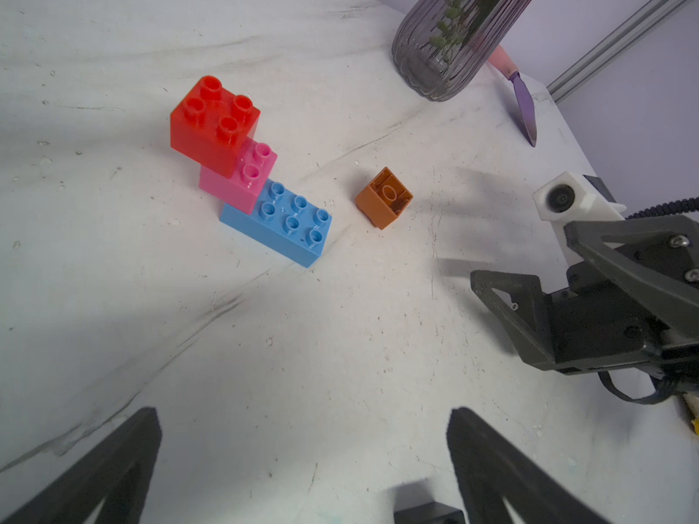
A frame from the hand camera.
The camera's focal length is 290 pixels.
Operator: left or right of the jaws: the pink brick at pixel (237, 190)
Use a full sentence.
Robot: Horizontally, the pink brick at pixel (237, 190) is offset from the gripper to the left.
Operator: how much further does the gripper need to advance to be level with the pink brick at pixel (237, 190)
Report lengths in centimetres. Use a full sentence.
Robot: The pink brick at pixel (237, 190) lies ahead of the gripper tips, along the gripper axis, by 9.0 centimetres.
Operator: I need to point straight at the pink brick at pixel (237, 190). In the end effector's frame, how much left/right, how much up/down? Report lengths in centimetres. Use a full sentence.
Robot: To center the pink brick at pixel (237, 190) on the tool axis, the gripper moves 3.7 centimetres left and 4.8 centimetres up.
